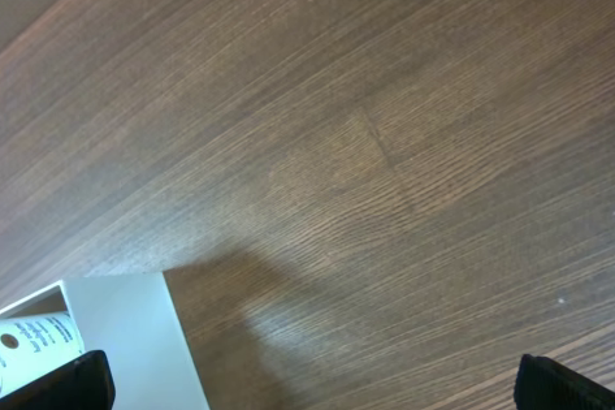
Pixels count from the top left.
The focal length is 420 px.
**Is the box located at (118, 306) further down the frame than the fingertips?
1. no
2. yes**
1

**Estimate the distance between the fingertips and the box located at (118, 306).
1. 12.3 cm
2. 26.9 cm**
2

